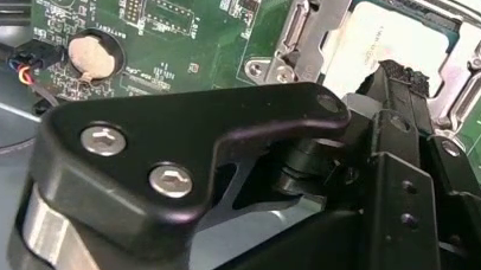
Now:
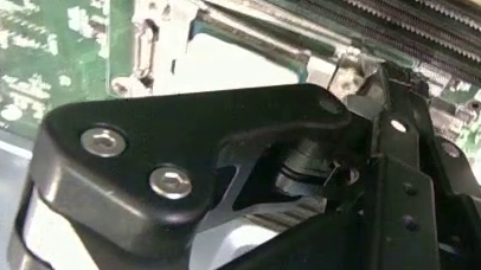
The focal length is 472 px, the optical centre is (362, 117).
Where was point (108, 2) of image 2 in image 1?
out of view
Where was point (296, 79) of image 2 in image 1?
[446, 45]
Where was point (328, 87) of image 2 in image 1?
[471, 53]
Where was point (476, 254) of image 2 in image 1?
on the gripper
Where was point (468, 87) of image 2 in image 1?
out of view
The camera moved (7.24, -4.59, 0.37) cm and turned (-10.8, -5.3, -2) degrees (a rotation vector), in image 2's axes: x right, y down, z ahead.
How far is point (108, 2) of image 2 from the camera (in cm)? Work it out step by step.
Same point in image 1: out of view, so can't triangulate
Depth ≈ 16.5 cm
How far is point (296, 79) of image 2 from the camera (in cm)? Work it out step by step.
Same point in image 1: (446, 45)
Lens distortion: small
With the camera's turn undone = (446, 45) rotated by (10.8, 5.3, 2) degrees = (502, -49)
Parallax in x = 502 − 296 = 206 px
Pixels from centre = 502 − 362 = 140 px
Depth = (focal length × move right − pixels from centre × move ahead) ÷ parallax = (472 × 7.24 − 140 × 0.37) ÷ 206 = (3417.28 − 51.8) ÷ 206 = 3365.48 ÷ 206 = 16.3 cm
